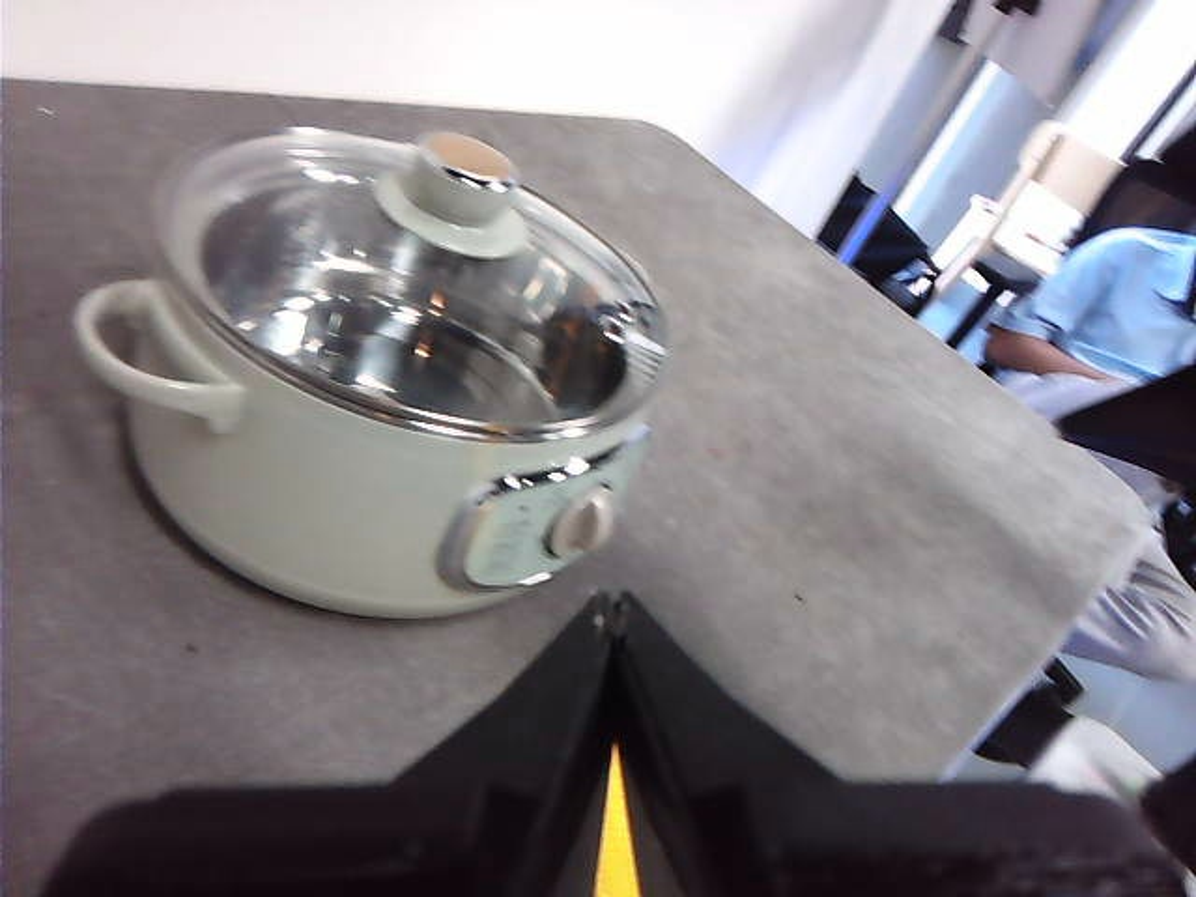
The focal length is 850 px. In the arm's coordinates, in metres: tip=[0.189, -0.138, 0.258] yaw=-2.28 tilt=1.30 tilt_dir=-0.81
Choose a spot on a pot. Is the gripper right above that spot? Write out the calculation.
Pot: at (283, 488)
Where the gripper would land: below the image
Error right in the image ≈ -0.082 m
Error up in the image ≈ 0.180 m
Image right, in the arm's axes = (cos(yaw), sin(yaw)) = (cos(-2.28), sin(-2.28)) = (-0.651, -0.759)
Image up, in the arm's axes = (-sin(yaw), cos(yaw)) = (0.759, -0.651)
Move = error right × image right + error up × image up = -0.082 × (-0.651, -0.759) + 0.180 × (0.759, -0.651) = (0.190, -0.055) m
Goal = tip + move = (0.189, -0.138) + (0.190, -0.055) = (0.379, -0.193) m
Distance to move = √(0.190² + (-0.055)²) = 0.198 m
Lined up (within 0.02 m)? 0.198 ≥ 0.02, so no
